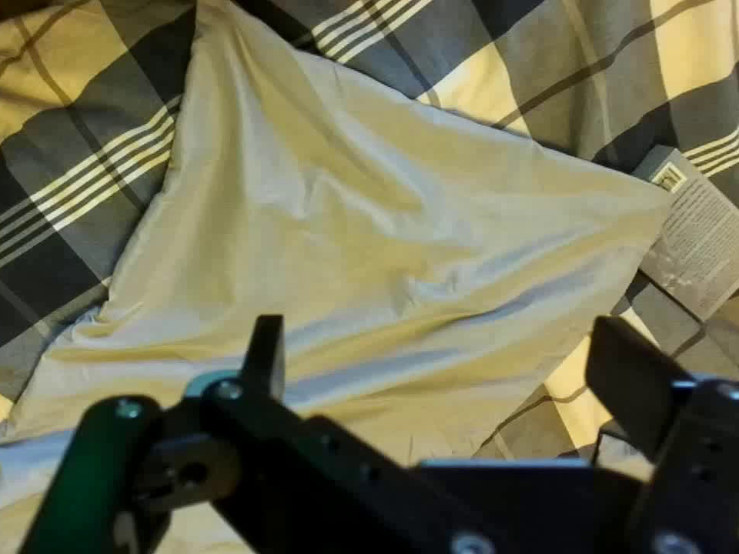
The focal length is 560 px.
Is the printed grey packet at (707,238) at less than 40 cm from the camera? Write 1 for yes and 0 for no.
0

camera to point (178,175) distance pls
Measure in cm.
48.9

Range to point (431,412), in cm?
63.3

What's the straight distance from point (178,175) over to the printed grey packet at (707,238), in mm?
543

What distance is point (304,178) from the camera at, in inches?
20.4

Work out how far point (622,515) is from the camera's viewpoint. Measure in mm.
87

